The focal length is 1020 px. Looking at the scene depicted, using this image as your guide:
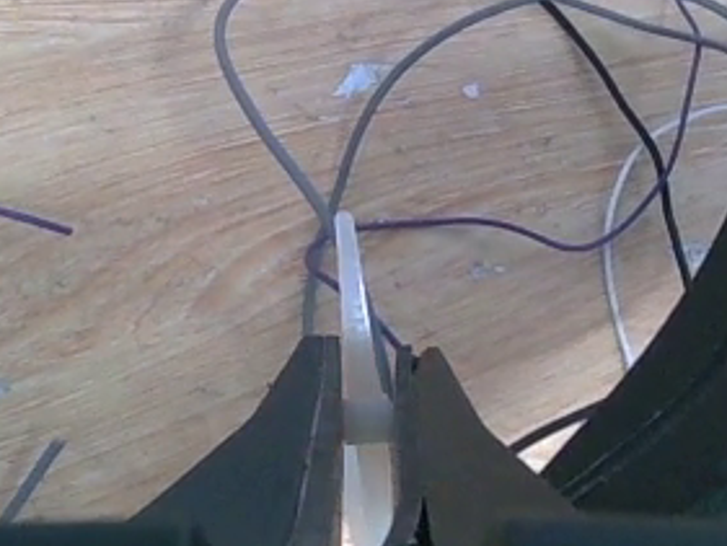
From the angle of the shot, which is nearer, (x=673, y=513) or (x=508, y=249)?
(x=673, y=513)

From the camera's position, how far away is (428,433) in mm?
105

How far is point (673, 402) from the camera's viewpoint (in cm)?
14.4

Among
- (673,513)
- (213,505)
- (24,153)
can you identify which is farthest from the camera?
(24,153)

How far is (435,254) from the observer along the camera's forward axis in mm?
278

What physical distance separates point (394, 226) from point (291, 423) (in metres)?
0.170

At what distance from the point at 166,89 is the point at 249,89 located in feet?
0.073

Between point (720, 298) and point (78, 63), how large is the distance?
6.94 inches

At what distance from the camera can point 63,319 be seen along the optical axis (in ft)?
0.782

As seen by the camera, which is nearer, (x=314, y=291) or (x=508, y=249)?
(x=314, y=291)

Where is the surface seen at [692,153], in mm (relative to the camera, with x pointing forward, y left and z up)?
(321, -105, 38)

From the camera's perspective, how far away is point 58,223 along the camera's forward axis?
24.4cm

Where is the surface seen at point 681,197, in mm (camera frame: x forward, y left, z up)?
(315, -99, 23)

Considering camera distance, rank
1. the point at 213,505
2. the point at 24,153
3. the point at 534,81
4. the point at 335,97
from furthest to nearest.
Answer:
1. the point at 534,81
2. the point at 335,97
3. the point at 24,153
4. the point at 213,505

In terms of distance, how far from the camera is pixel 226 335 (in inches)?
9.90

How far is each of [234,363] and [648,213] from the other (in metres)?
0.138

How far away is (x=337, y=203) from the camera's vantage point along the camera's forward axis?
0.272m

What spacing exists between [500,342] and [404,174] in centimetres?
5.3

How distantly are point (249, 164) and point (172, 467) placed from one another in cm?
8.0

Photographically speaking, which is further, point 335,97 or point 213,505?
point 335,97

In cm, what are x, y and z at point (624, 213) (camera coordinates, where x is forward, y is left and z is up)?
(30.5, -7.9, 1.8)

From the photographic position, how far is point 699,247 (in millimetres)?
312

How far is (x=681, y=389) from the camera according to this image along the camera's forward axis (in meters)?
0.143
